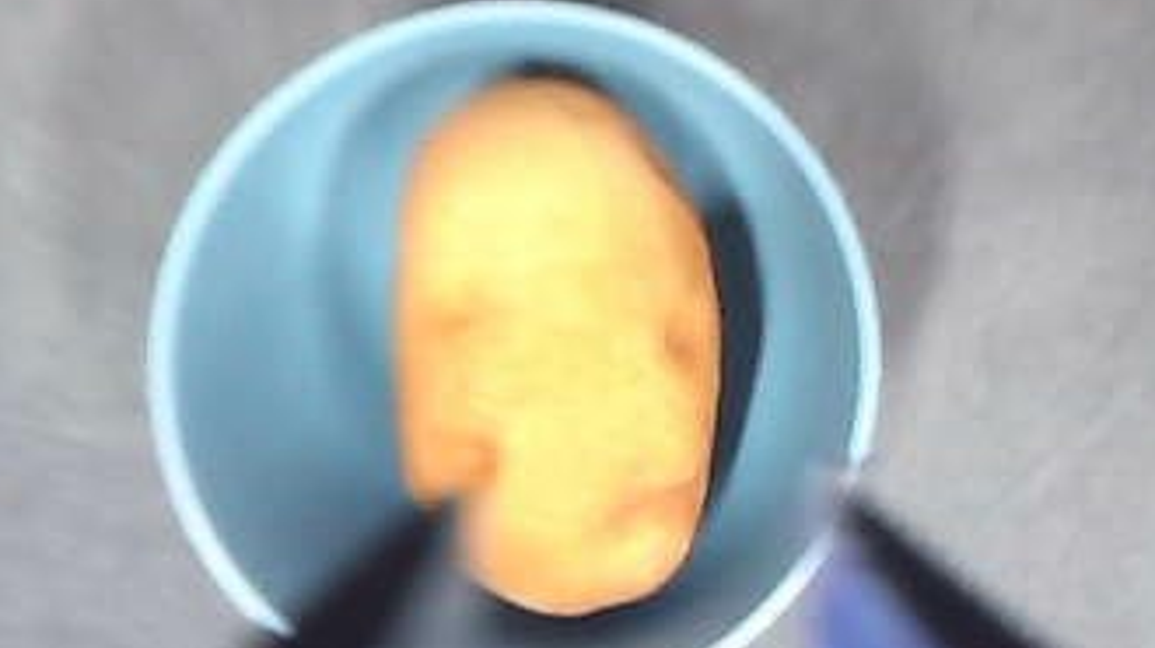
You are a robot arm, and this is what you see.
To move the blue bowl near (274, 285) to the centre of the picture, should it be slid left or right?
right
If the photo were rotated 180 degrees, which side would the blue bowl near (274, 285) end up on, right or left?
right
